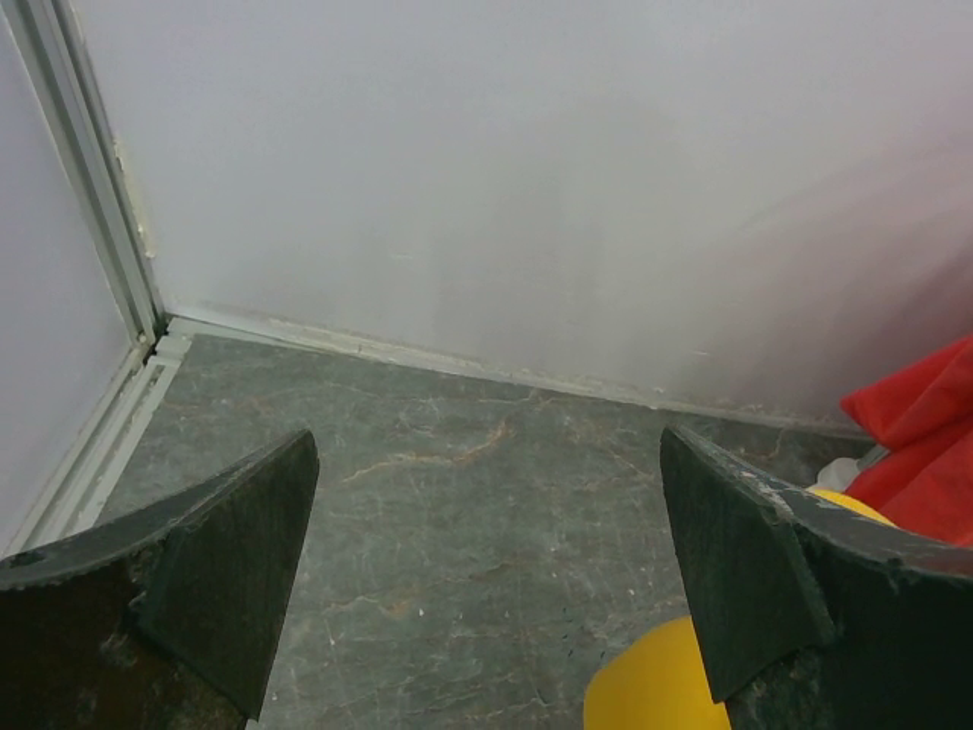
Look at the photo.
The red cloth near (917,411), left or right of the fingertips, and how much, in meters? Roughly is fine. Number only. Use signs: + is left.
-0.33
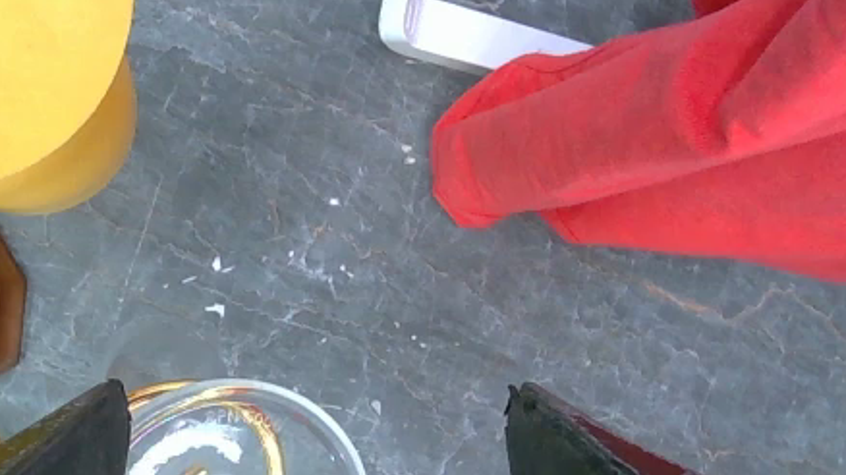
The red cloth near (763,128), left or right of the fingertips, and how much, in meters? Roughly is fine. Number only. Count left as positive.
-0.12
